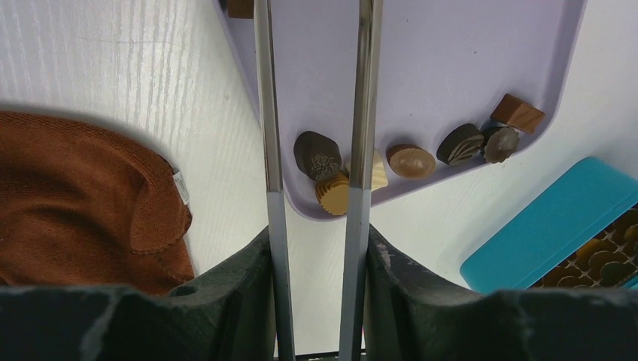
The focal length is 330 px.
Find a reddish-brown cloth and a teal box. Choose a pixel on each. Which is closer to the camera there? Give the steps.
Reddish-brown cloth: at (96, 214), depth ~ 20.7 cm
Teal box: at (587, 198), depth ~ 29.8 cm
Comparison: 20.7 < 29.8
Closer: reddish-brown cloth
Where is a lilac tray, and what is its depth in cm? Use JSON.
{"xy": [470, 50], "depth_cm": 21.5}
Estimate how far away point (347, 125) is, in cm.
22.2
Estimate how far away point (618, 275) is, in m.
0.379
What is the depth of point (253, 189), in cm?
23.4
